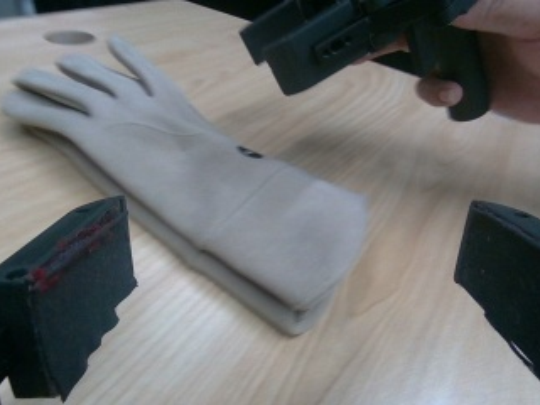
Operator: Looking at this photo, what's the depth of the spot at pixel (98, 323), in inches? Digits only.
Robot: 3.0
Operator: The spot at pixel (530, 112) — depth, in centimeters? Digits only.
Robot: 20.5
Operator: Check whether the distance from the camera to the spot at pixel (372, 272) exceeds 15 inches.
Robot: No.
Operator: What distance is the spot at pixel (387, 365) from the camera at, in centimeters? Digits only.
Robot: 15.1
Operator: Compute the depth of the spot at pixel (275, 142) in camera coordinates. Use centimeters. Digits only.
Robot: 27.6
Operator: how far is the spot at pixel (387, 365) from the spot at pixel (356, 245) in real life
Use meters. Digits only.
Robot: 0.054
